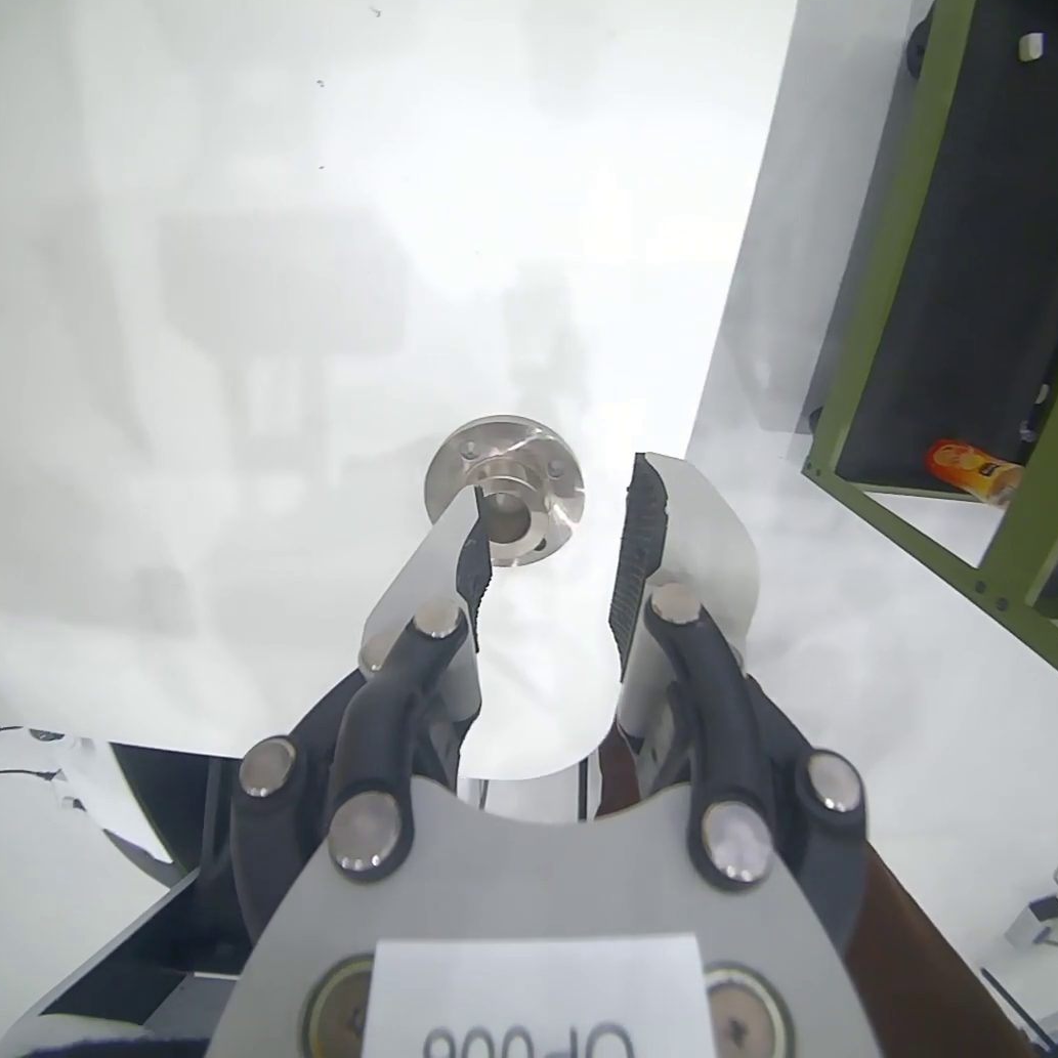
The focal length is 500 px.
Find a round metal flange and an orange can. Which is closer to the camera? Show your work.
Round metal flange: pixel (525, 459), depth ≈ 16.4 cm
Orange can: pixel (974, 467), depth ≈ 63.8 cm
Comparison: 16.4 < 63.8
Answer: round metal flange
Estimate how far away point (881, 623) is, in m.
0.997
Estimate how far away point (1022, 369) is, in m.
0.655
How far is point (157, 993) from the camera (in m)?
0.529
